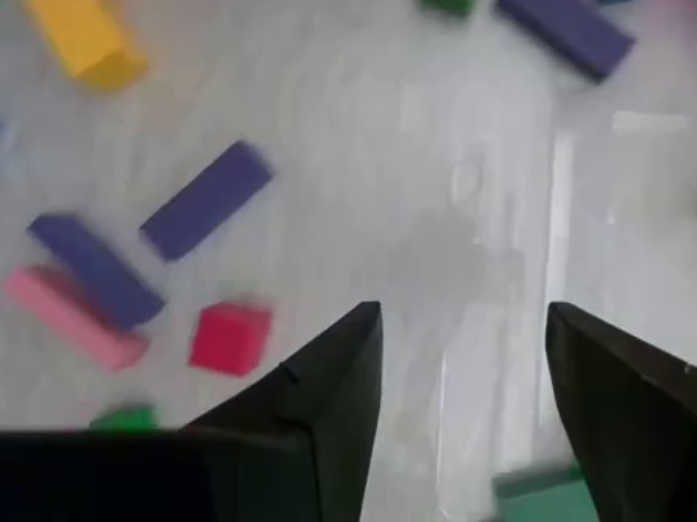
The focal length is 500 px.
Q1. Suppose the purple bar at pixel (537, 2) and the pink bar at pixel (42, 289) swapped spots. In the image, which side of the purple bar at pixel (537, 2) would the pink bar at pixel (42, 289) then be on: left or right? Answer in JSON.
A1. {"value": "right"}

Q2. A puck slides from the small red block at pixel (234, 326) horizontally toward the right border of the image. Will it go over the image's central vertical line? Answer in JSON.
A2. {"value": "yes"}

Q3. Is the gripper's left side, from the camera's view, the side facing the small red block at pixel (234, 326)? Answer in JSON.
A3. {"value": "yes"}

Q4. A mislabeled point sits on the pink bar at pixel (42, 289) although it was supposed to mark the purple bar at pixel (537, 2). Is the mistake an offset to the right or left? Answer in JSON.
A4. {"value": "left"}

